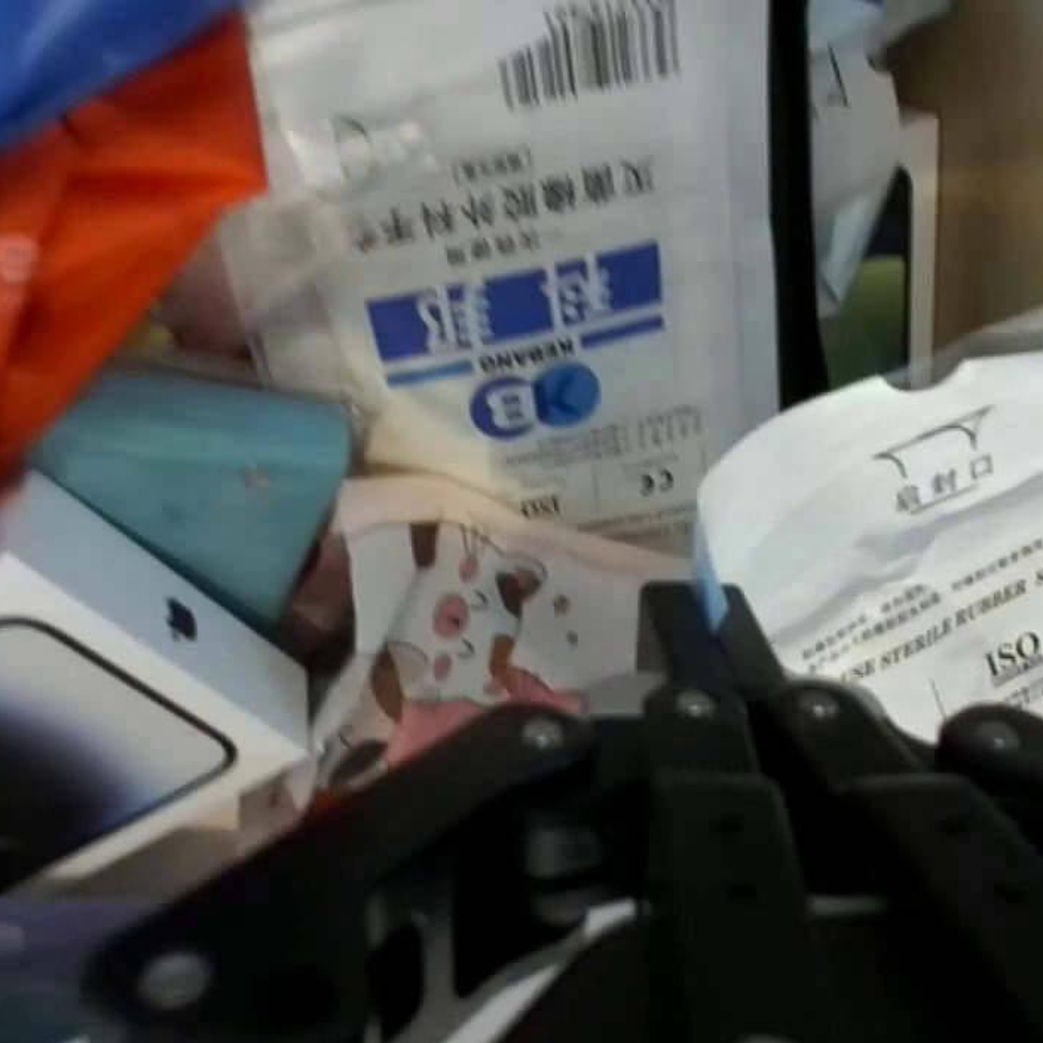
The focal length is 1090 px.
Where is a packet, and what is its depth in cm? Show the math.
Location: (499, 262)
Opposite edges: (231, 275), (771, 275)
Span in pixels = 771 - 231 = 540 px
True span ≈ 13.7 cm
Distance = focal length × true span / span in pixels = 1090 × 13.7 / 540 = 27.7 cm
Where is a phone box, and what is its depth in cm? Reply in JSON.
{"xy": [57, 707], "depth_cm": 26.0}
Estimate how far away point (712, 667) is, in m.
0.14
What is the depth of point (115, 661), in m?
0.25
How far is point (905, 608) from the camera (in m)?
0.17
